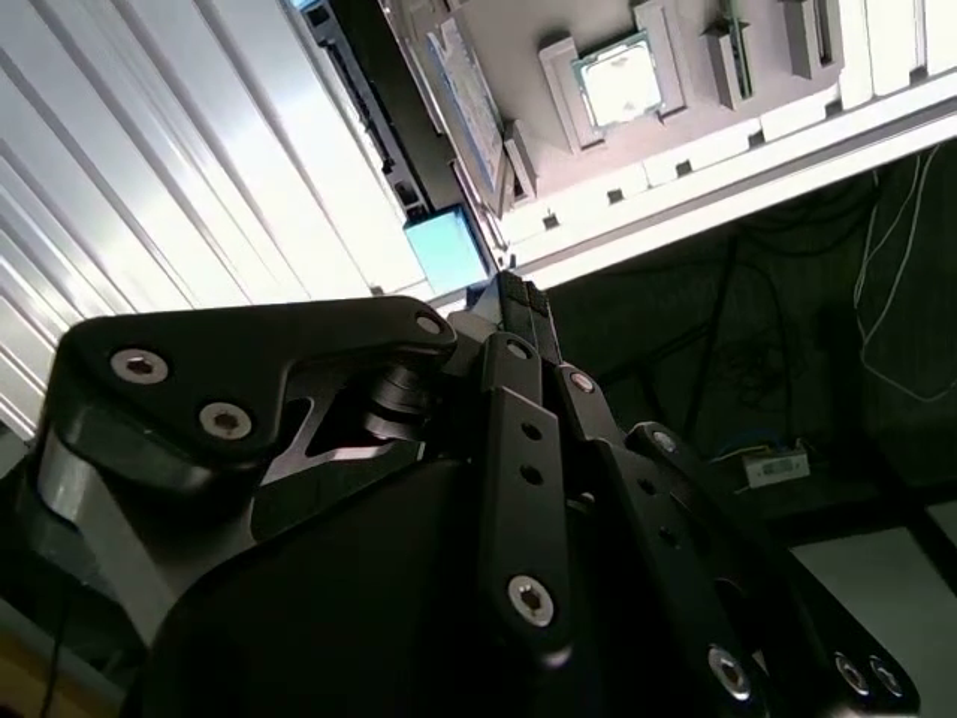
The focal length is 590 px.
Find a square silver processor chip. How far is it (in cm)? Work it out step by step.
Pixel: (616, 75)
Edge pixels: (582, 94), (654, 70)
Apparent span = sqrt((654 - 582)**2 + (94 - 70)**2) = 76 px
True span ~ 3.6 cm
Depth = focal length * true span / apparent span = 590 * 3.6 / 76 = 27.9 cm
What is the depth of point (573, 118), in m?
0.307
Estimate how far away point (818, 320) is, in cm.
130.1
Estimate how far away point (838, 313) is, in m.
1.291
